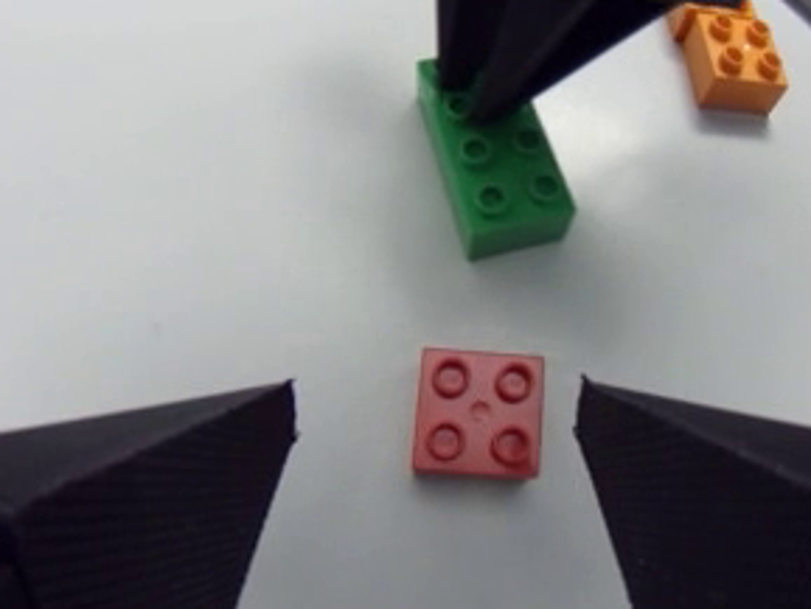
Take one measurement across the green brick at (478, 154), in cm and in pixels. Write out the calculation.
Physical span ≈ 3.2 cm
Edges: (441, 166), (543, 134)
Span in pixels = √((543 - 441)² + (166 - 134)²) = 107 px
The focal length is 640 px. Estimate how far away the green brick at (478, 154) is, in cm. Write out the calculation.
Distance = focal length × physical span / span in pixels = 640 × 3.2 / 107 = 19.1 cm
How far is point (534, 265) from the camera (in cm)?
19.0
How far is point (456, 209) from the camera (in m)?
0.187
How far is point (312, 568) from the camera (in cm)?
15.1
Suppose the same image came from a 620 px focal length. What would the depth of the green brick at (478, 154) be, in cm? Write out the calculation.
Distance = focal length × physical span / span in pixels = 620 × 3.2 / 107 = 18.5 cm
